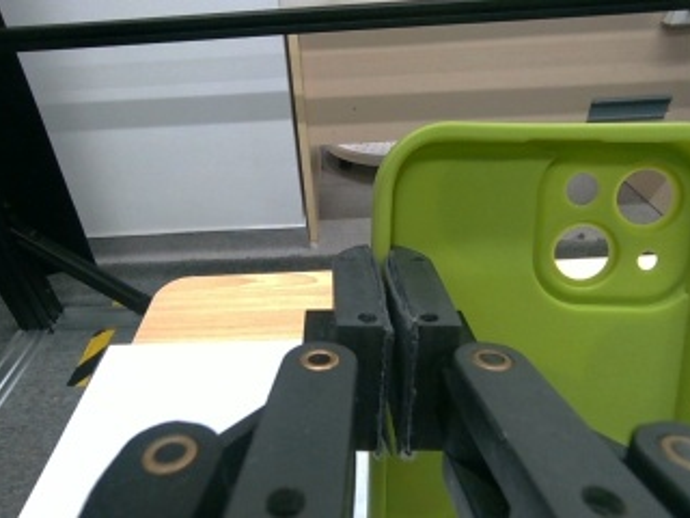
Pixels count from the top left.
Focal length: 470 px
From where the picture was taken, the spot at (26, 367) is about 116 cm away.
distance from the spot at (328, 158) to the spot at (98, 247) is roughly 100 cm
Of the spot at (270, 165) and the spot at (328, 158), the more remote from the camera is the spot at (328, 158).
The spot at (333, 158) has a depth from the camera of 202 cm.
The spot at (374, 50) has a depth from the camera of 119 cm.
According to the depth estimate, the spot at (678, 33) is 119 cm from the camera.
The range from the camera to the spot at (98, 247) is 145 cm.
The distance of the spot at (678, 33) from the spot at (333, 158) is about 123 cm.
